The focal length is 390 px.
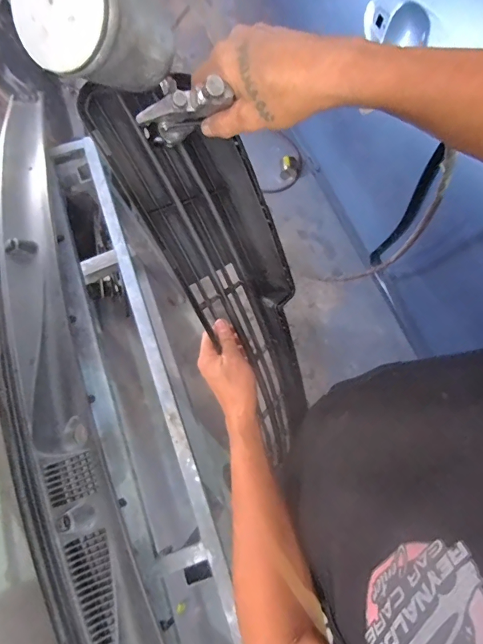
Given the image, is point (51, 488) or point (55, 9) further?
point (51, 488)

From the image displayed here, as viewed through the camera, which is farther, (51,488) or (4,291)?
(4,291)

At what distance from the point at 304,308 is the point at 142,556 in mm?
1050

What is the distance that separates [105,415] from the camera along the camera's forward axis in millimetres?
702

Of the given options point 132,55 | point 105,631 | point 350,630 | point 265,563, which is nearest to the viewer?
point 350,630

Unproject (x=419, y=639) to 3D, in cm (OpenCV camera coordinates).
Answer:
(8.8, 15.6, 19.3)

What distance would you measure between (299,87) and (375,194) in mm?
765

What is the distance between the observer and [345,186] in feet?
3.470

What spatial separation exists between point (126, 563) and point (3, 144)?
80.6cm

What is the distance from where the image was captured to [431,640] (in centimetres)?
18.8

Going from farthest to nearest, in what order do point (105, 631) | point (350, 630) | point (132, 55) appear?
point (105, 631) → point (132, 55) → point (350, 630)

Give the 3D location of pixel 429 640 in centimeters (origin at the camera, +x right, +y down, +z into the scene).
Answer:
(9.1, 15.4, 19.0)

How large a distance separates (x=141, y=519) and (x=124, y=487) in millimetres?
60

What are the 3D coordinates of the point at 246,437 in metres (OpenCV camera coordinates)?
(0.006, 0.140, 0.473)

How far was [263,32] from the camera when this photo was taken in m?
0.313

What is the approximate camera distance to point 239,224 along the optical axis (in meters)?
0.537

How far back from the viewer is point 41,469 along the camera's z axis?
24.05 inches

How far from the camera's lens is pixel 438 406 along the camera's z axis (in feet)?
1.009

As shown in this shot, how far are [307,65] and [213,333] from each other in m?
0.317

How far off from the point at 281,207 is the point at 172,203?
118.1 centimetres

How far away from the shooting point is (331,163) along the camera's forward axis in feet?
3.403

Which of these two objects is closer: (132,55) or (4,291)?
(132,55)

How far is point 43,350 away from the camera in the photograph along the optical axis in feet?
2.274
